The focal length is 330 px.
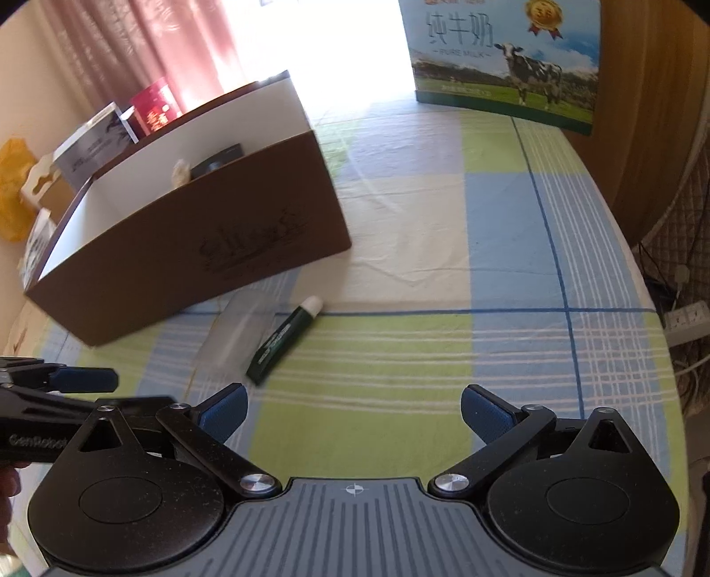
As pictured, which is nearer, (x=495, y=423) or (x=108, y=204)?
(x=495, y=423)

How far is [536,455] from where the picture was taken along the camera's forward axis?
7.3cm

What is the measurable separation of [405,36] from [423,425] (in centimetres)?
49.1

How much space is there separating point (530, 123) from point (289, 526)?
1.622ft

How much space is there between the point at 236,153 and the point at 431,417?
0.38 meters

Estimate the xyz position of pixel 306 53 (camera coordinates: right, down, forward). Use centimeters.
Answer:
(-22.6, -120.5, 122.3)

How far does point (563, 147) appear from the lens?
31.8 cm

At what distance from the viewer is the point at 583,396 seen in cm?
17.7

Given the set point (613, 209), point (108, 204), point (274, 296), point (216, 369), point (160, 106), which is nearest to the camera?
point (216, 369)

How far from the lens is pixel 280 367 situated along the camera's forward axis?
0.805 feet

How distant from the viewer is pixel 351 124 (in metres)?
0.45

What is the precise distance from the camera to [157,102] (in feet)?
1.54

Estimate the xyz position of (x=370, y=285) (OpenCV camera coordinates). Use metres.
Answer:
(0.013, -0.018, 0.268)

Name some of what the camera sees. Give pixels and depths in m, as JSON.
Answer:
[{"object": "brown box", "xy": [221, 249], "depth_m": 0.257}, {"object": "green tube", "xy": [280, 341], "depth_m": 0.246}]

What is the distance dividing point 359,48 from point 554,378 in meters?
1.63

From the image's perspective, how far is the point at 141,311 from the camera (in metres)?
0.29

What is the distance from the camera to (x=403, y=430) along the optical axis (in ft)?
0.65

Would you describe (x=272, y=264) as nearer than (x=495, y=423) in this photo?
No
